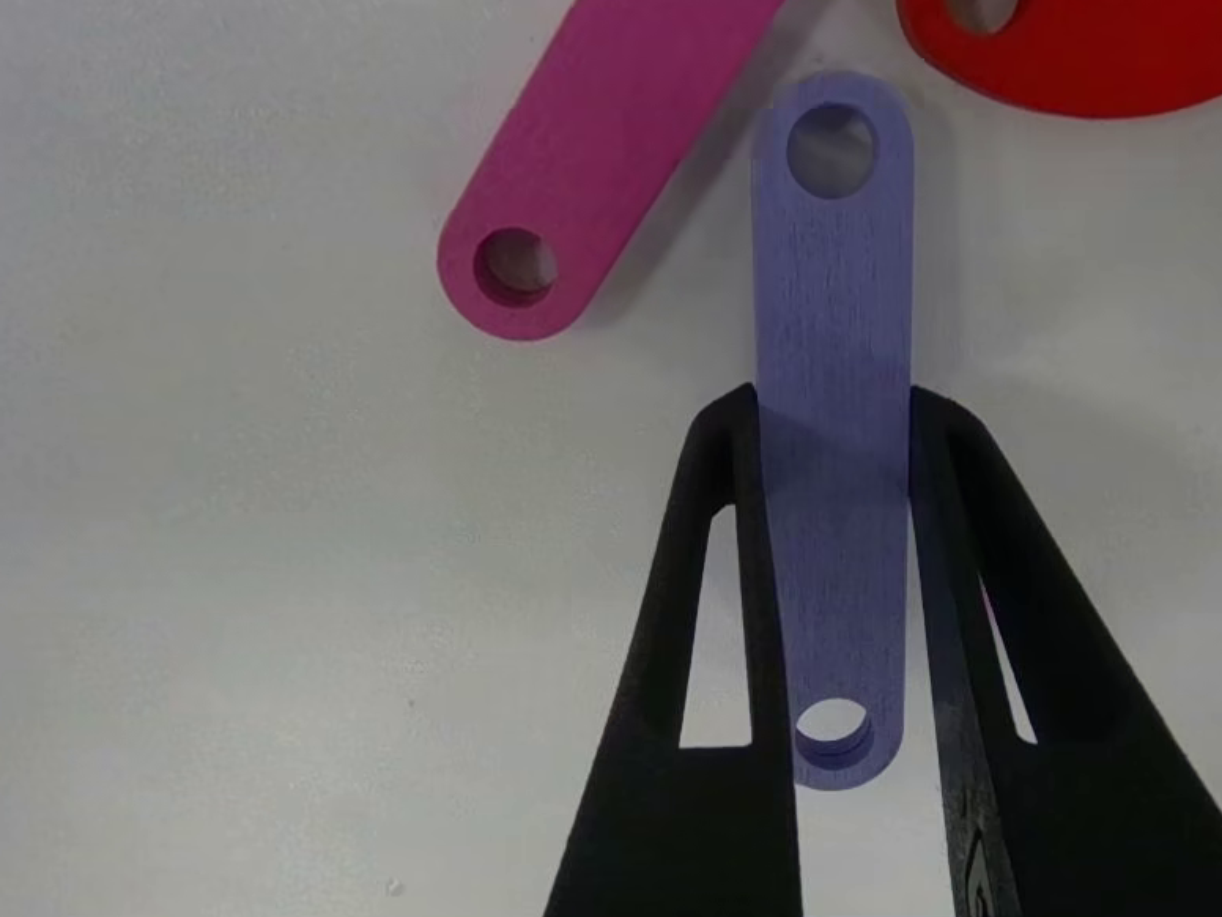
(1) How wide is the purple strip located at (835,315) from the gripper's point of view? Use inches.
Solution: 0.7
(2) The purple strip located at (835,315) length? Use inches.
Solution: 3.4
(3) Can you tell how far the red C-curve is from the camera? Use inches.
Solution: 4.4
